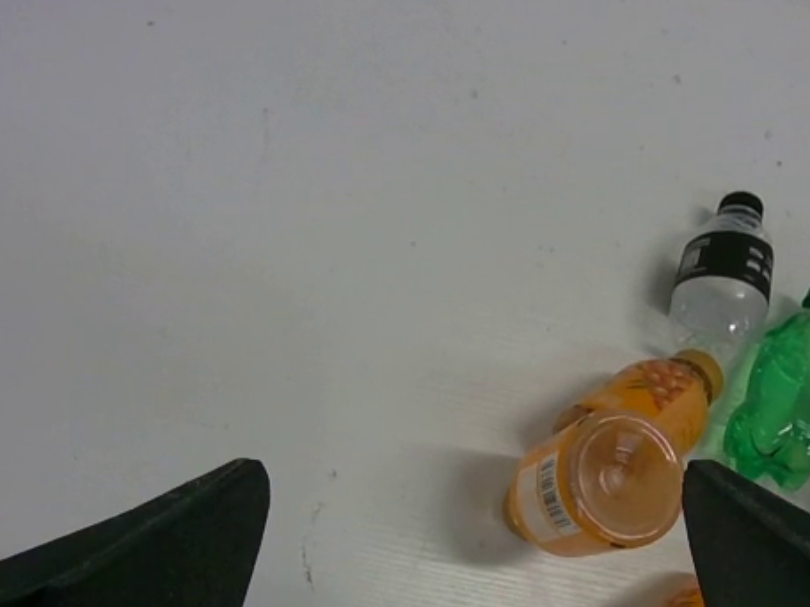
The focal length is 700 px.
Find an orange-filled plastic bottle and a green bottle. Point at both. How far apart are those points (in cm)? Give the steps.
Orange-filled plastic bottle: pixel (595, 490), depth: about 29.3 cm
Green bottle: pixel (798, 384), depth: about 44.3 cm
Offset in the image plane: about 15.8 cm
Depth offset = 44.3 - 29.3 = 15.0 cm
Straight-line distance = sqrt(offset in the image plane^2 + depth offset^2) = sqrt(15.8^2 + 15.0^2) = 21.8 cm
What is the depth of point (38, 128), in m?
0.375
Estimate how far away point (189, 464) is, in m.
0.352
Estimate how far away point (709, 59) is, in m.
0.562
